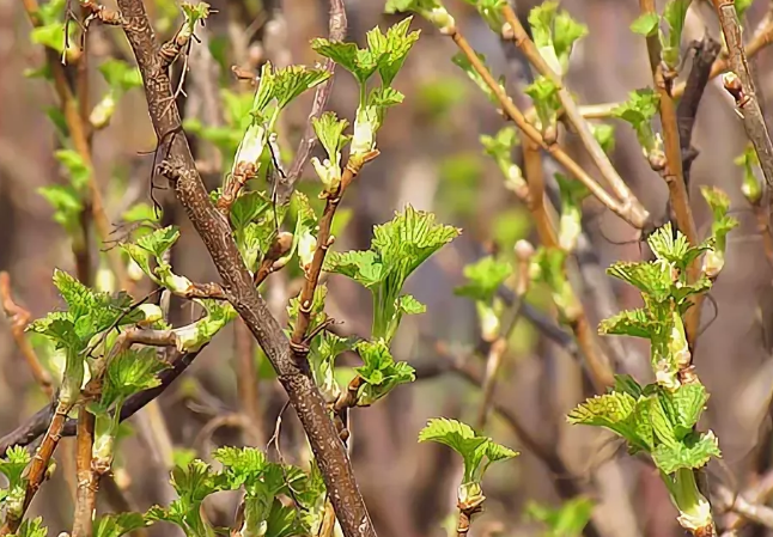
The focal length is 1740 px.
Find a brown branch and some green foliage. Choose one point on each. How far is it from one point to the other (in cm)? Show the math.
Brown branch: at (573, 115), depth ≈ 61.7 cm
Green foliage: at (391, 262), depth ≈ 48.7 cm
Offset in the image plane ≈ 8.3 cm
Depth offset = 61.7 - 48.7 = 13.0 cm
Straight-line distance = √(offset in the image plane² + depth offset²) = √(8.3² + 13.0²) = 15.4 cm
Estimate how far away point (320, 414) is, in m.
0.48
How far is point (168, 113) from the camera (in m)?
0.48
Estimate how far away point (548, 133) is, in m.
0.62
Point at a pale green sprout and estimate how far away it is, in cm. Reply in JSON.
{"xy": [469, 453], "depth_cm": 49.7}
